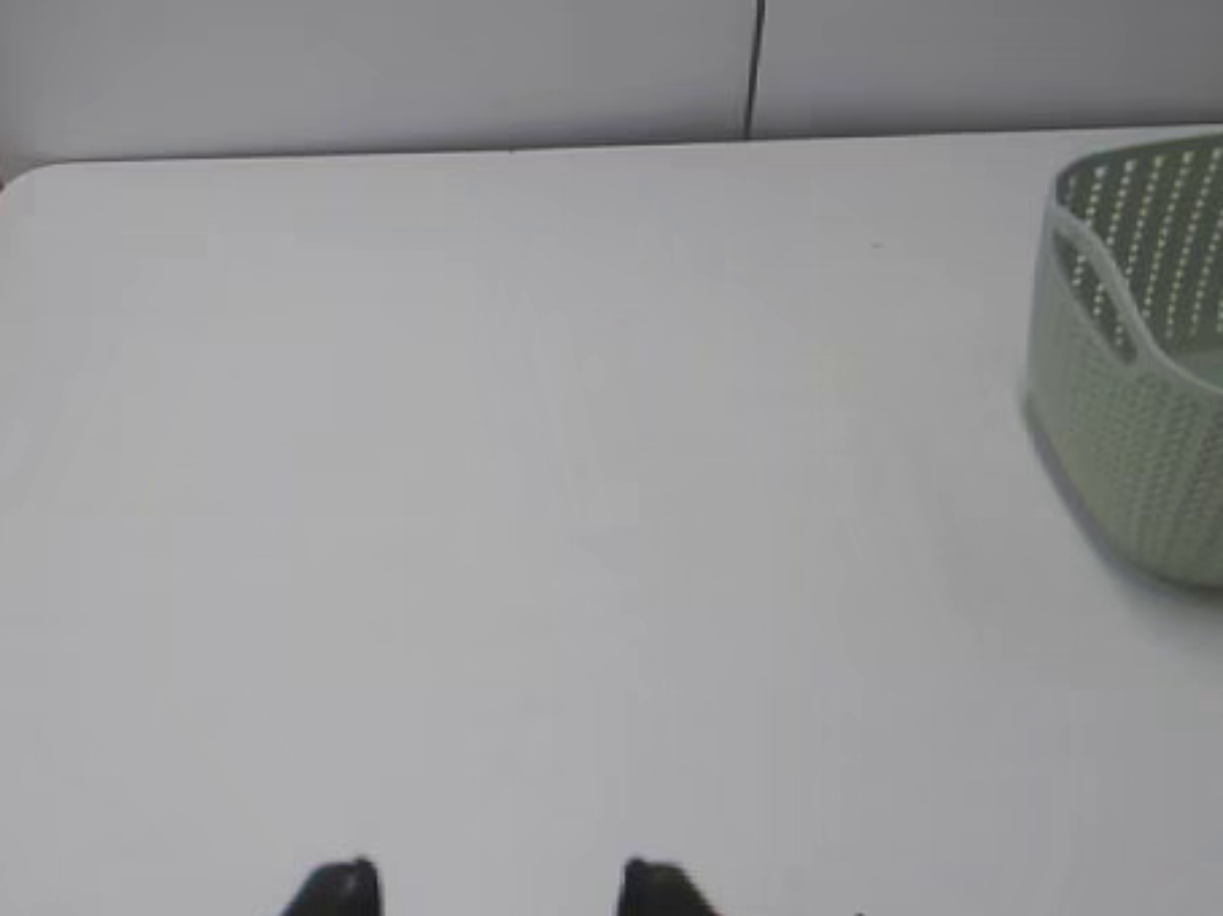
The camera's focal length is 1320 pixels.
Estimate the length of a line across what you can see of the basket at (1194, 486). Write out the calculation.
Real size ≈ 16.1 cm
Edge pixels: (1175, 138), (1175, 583)
Size in pixels = 583 - 138 = 445 px
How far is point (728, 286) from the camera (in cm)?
57.7
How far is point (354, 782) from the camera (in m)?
0.416
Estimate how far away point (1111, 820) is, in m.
0.387
